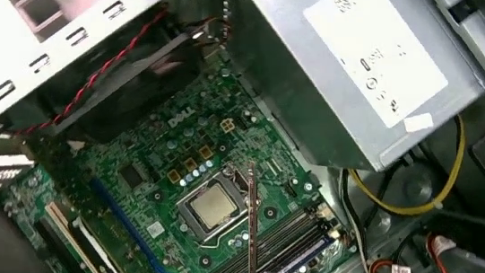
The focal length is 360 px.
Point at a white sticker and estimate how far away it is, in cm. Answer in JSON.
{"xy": [356, 21], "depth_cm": 19.3}
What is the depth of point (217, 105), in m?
0.334
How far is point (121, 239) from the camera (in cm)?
29.3
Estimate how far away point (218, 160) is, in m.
0.333
